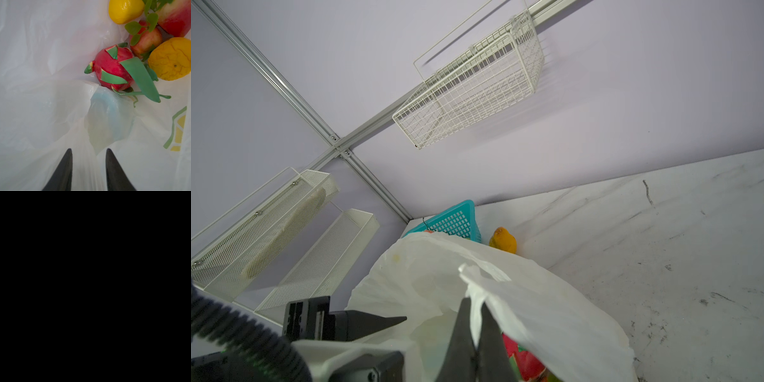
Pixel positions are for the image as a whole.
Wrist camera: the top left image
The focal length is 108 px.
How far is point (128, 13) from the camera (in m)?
0.203
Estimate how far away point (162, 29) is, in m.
0.193
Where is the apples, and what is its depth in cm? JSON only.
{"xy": [178, 18], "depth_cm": 16.5}
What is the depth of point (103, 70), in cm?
21.6
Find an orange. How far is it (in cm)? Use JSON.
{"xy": [171, 59], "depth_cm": 16.1}
